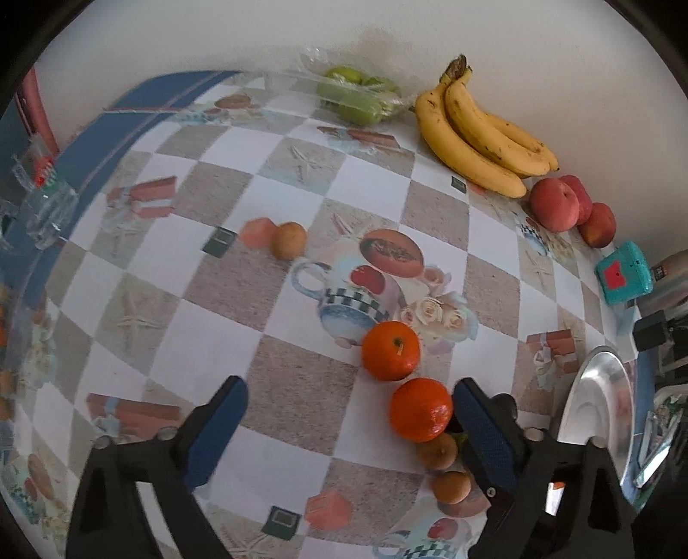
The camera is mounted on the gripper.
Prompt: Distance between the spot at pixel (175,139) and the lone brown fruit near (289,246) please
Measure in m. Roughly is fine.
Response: Estimated: 0.21 m.

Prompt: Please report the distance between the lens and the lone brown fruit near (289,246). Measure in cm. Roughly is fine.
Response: Roughly 17 cm.

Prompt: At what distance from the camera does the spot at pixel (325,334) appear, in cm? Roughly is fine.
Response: Roughly 17 cm.

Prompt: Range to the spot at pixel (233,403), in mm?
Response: Roughly 95 mm from the viewpoint.

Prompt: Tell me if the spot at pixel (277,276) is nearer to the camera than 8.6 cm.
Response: no

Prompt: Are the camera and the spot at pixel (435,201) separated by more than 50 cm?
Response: no

